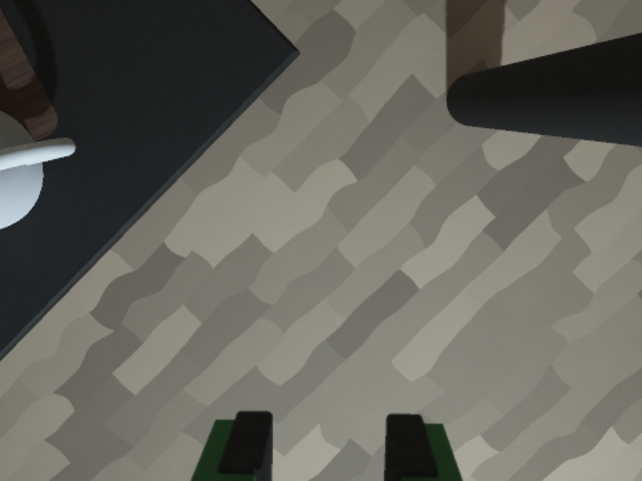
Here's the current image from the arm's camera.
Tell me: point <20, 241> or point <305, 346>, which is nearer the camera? Point <20, 241> is in front.
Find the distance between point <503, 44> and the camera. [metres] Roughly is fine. Looks like 1.14m.
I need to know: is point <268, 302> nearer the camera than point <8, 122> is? Nope.
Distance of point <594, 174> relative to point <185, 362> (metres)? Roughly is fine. Just about 0.82m.
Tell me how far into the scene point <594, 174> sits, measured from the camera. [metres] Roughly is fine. That's 1.18m.
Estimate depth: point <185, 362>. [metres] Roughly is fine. It's roughly 1.25m from the lens.
